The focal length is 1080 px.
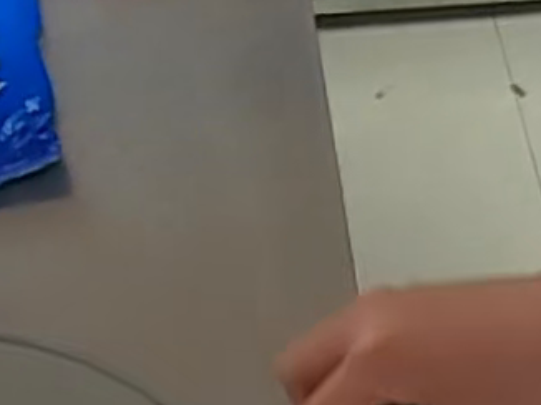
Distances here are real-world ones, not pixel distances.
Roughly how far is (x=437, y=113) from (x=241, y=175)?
1.059 meters

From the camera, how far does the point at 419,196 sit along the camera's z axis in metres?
1.568

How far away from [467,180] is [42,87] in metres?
1.052

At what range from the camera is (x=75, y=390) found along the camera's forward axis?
1.824ft

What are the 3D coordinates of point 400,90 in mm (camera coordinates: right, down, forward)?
(192, -167, 1617)

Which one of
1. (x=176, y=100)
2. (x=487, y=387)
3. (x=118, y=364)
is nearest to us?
(x=487, y=387)

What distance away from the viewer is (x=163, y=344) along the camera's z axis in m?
0.557

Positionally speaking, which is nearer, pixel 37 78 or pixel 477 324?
pixel 477 324

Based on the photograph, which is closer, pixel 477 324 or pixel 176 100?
pixel 477 324

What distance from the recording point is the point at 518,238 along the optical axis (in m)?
1.533

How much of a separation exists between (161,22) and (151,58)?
0.030m

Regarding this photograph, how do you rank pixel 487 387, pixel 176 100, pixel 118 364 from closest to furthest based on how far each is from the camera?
pixel 487 387, pixel 118 364, pixel 176 100

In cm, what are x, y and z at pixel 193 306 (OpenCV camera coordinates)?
(-4.0, 5.3, 56.1)

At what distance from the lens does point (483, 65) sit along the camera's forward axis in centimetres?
164.6

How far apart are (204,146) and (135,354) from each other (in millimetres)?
119

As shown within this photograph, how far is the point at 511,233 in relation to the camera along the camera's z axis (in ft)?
5.036

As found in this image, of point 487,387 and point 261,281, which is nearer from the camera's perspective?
point 487,387

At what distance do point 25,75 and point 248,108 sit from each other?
127 millimetres

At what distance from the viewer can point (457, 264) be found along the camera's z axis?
5.045 feet

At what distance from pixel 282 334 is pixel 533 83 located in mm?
1325

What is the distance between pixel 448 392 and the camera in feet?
1.199

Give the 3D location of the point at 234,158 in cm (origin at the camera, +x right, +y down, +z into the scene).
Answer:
(-2.0, -2.4, 59.2)

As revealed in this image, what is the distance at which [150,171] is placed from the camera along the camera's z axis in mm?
592
